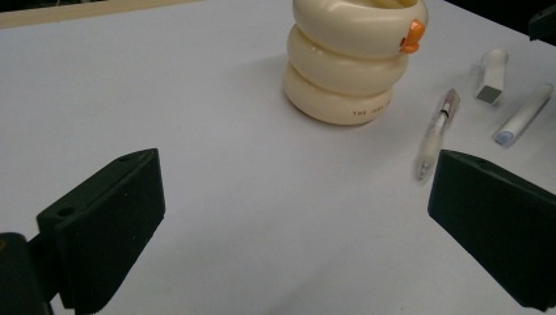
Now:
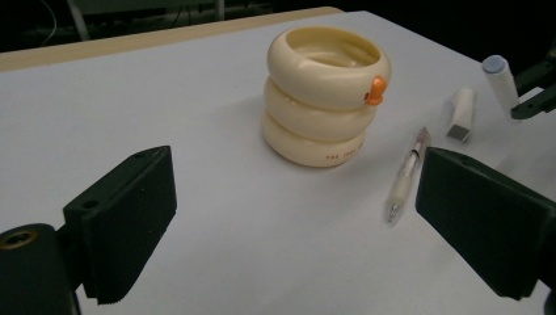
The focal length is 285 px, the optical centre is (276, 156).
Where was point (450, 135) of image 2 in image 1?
[479, 98]
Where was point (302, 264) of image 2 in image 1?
[331, 219]
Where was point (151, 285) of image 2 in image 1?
[176, 236]
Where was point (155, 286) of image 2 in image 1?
[180, 237]
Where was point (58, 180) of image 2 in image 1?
[75, 134]
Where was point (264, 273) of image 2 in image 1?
[292, 227]
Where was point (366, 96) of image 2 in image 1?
[402, 42]
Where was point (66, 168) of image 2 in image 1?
[83, 123]
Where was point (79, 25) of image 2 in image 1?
out of view
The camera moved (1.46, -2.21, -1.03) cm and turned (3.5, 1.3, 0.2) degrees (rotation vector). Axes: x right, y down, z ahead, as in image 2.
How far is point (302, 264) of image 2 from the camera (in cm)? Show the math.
Same point in image 1: (331, 219)
Lens distortion: small
Corrected for the turn = (331, 219) rotated by (-3.5, -1.3, -0.2) degrees = (325, 237)
Shift in y = 237 - 264 = -27 px
Pixels from centre = 237 - 156 = 81 px
Depth = (focal length * move down - pixels from centre * move ahead) / shift = (285 * (-2.21) - 81 * (-1.03)) / (-27) = (-629.85 - (-83.43)) / (-27) = -546.42 / (-27) = 20.2 cm
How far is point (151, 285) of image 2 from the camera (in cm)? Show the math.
Same point in image 1: (176, 236)
Lens distortion: small
Corrected for the turn = (176, 236) rotated by (-3.5, -1.3, -0.2) degrees = (167, 256)
Shift in y = 256 - 285 = -29 px
Pixels from centre = 256 - 156 = 100 px
Depth = (focal length * move down - pixels from centre * move ahead) / shift = (285 * (-2.21) - 100 * (-1.03)) / (-29) = (-629.85 - (-103)) / (-29) = -526.85 / (-29) = 18.2 cm
